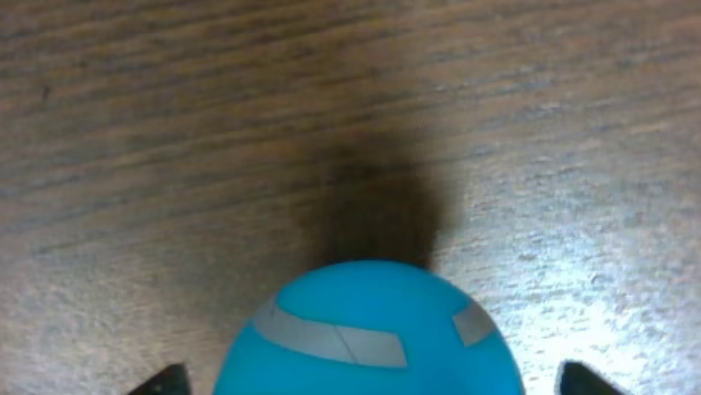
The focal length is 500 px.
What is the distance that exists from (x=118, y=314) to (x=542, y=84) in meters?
0.11

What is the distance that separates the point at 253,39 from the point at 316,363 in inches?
2.55

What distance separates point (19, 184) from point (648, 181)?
14.2 centimetres

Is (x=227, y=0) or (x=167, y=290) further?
(x=167, y=290)

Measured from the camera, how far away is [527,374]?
13.1 centimetres

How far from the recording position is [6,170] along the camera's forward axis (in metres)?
0.11

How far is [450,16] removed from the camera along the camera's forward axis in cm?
10.1

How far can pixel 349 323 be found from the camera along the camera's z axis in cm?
7.8

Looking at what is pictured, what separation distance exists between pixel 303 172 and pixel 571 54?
0.06 m

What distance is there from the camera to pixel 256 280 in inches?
4.70

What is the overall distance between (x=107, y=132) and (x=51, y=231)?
28mm

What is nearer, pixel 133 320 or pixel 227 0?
pixel 227 0

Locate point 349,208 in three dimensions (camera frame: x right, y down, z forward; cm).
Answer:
(0.0, 0.3, 11.4)

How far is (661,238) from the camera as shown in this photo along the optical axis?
0.12 m

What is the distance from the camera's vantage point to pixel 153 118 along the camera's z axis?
10.6 cm

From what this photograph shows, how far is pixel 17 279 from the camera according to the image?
0.384ft

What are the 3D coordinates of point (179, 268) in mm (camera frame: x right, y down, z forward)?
(-40, 17, 118)

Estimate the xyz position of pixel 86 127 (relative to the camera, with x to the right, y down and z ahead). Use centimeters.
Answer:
(-5.6, -1.5, 10.6)

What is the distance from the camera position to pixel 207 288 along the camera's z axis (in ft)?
0.39

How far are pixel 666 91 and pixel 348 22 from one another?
71mm

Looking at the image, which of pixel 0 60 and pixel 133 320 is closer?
pixel 0 60
